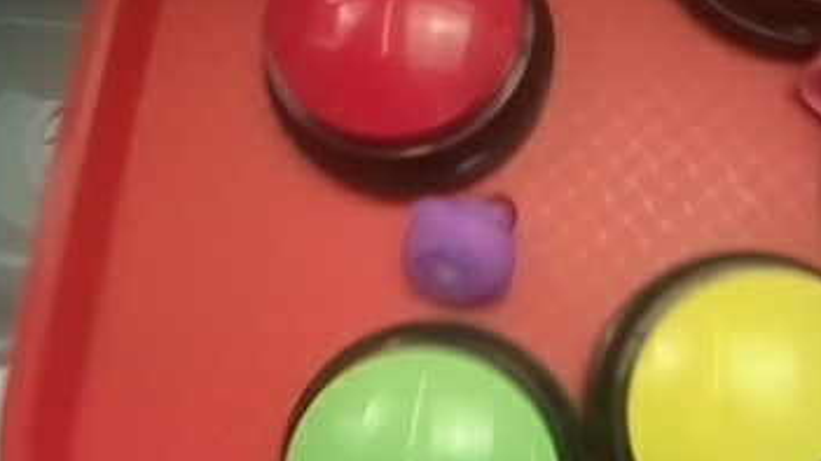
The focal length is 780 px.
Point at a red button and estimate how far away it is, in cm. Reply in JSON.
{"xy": [398, 3], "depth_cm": 19.7}
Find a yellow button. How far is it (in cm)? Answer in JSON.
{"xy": [768, 377], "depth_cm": 18.4}
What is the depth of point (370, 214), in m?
0.231
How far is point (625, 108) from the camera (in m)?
0.229
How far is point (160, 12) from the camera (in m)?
0.242
